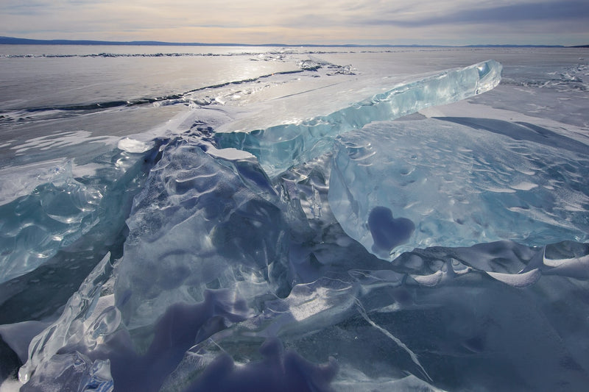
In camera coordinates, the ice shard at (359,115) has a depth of 2.04 m.
